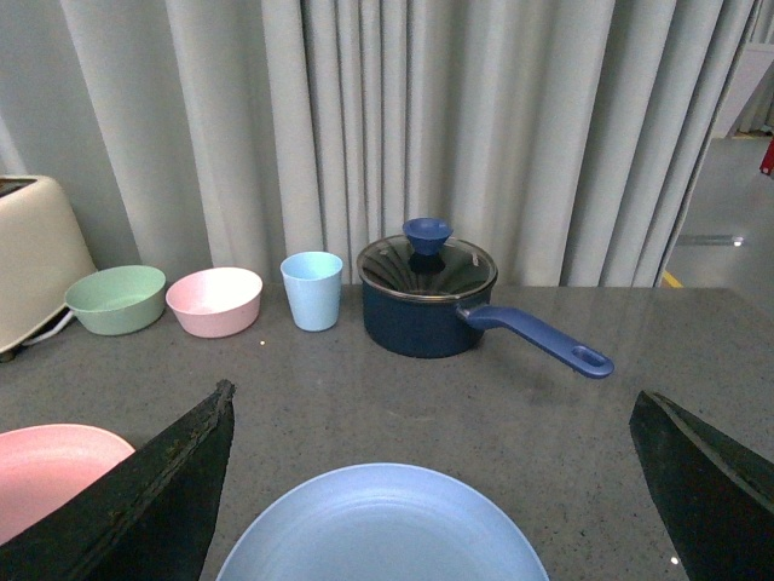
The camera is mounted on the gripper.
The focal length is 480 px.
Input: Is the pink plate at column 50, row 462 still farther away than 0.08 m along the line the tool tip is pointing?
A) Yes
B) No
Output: A) Yes
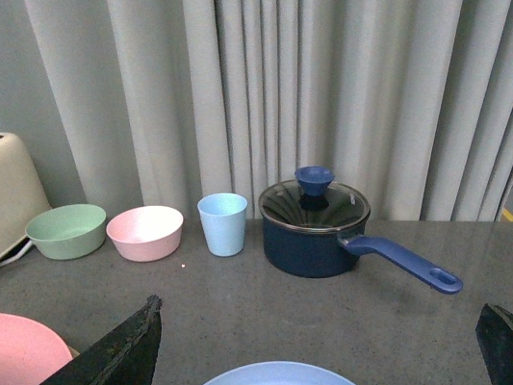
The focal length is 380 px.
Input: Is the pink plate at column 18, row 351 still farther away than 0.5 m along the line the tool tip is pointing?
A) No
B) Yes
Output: A) No
